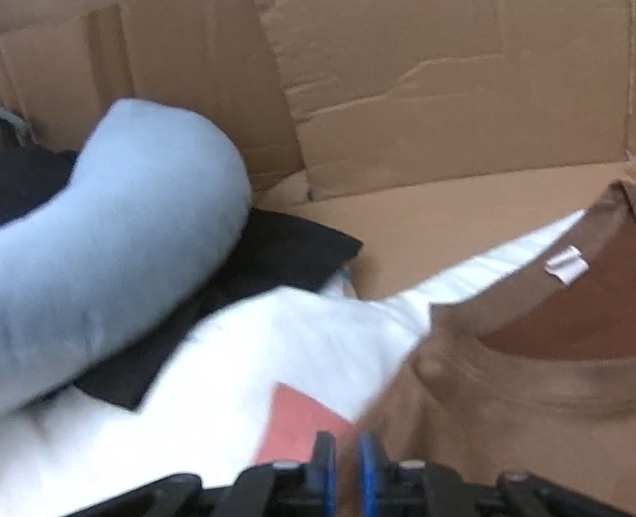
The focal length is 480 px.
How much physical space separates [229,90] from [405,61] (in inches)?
4.98

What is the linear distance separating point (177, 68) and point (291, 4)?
0.290ft

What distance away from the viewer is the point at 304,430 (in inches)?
6.54

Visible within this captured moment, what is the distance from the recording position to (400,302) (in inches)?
9.90

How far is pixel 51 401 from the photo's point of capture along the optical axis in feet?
0.623

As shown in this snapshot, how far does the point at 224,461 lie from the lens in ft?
0.513

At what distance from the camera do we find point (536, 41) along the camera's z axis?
29.3cm

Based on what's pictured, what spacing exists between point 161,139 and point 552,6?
27.0 cm

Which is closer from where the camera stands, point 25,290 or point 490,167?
point 25,290

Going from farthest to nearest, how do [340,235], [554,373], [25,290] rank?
[340,235]
[554,373]
[25,290]

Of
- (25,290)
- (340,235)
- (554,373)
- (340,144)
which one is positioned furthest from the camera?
(340,144)

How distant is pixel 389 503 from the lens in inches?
3.46

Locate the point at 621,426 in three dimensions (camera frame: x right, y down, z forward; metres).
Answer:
(0.132, 0.069, 0.166)

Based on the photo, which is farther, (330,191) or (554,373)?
(330,191)

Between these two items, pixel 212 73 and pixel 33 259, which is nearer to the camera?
pixel 33 259

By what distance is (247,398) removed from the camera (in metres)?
0.171

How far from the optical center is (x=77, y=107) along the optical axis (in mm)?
302

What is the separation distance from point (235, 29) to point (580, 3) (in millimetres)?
240

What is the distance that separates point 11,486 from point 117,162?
15.6cm

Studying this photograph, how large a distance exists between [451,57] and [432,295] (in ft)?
0.592

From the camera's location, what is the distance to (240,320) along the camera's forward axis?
7.70 inches

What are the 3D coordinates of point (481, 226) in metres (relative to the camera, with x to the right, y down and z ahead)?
(0.121, -0.026, 0.341)

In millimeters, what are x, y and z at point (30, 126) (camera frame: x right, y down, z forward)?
(-216, -107, 303)
